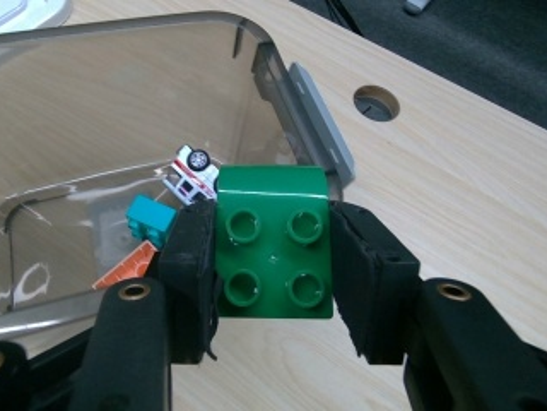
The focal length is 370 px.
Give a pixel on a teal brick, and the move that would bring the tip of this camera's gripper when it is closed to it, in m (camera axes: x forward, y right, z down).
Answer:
(151, 216), offset (0.146, -0.086, 0.001)

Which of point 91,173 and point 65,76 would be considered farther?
point 91,173

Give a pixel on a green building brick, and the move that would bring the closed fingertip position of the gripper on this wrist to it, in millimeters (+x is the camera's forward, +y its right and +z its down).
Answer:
(272, 245), offset (-10, 1, 5)

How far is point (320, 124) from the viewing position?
22.5cm

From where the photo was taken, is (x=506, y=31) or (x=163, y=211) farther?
(x=506, y=31)

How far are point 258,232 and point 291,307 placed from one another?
0.074 ft

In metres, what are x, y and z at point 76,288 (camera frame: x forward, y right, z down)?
(0.261, -0.145, 0.061)

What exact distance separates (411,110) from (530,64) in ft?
4.850

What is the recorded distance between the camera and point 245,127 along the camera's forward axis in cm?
27.5

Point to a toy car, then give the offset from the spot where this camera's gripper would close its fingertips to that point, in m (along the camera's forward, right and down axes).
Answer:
(194, 172), offset (0.158, -0.058, -0.031)

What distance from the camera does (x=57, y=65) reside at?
216mm

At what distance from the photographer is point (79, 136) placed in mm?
267

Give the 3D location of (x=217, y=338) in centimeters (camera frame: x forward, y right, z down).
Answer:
(26.4, -4.0, 9.5)

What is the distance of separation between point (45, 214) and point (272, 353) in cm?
20.6

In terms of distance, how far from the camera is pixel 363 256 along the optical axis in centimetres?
8.0

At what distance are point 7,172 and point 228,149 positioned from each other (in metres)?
0.174

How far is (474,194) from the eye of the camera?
36.4 cm

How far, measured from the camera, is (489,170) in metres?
0.380

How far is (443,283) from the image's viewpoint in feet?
0.243

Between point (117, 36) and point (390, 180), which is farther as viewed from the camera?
point (390, 180)
